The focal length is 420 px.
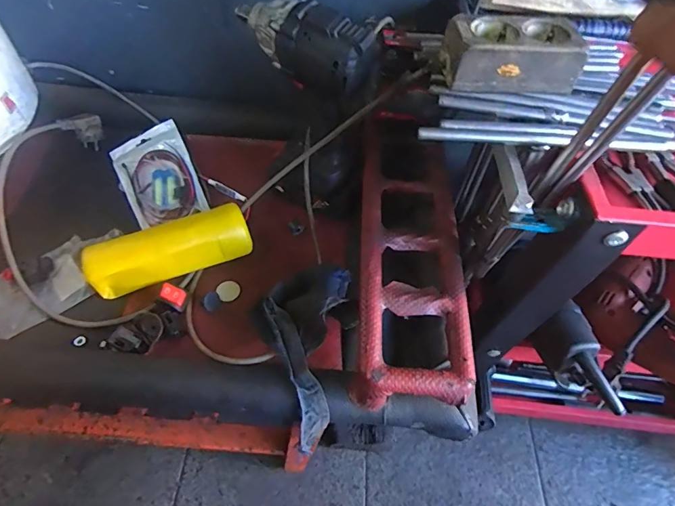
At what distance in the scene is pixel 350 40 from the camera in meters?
0.369

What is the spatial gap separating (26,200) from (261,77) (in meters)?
0.344

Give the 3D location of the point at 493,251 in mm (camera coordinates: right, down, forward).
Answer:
(155, -1, 417)

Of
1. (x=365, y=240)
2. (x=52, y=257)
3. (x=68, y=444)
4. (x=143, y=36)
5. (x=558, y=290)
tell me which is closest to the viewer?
(x=558, y=290)

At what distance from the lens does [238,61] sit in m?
0.572

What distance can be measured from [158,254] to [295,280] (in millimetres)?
146

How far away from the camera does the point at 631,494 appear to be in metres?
0.688

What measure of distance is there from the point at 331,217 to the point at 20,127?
0.389 metres

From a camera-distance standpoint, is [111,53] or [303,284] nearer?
[303,284]

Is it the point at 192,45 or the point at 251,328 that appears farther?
the point at 192,45

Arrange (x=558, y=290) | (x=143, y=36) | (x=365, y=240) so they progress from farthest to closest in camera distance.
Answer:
(x=143, y=36), (x=365, y=240), (x=558, y=290)

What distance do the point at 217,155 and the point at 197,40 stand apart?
0.494ft

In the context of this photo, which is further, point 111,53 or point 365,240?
point 111,53

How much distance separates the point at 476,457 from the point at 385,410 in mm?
418

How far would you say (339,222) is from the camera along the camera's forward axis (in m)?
0.533

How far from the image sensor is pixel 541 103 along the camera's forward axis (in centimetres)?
34.9

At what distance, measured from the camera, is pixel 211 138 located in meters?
0.628

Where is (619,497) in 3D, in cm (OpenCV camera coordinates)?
(46.3, 40.2, 68.4)

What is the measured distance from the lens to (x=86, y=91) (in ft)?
1.955

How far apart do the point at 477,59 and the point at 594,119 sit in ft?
0.333

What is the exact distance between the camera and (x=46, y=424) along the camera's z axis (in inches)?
21.95

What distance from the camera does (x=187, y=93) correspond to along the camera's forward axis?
612 millimetres

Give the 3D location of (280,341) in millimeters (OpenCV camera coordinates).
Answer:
(-56, 87, 408)
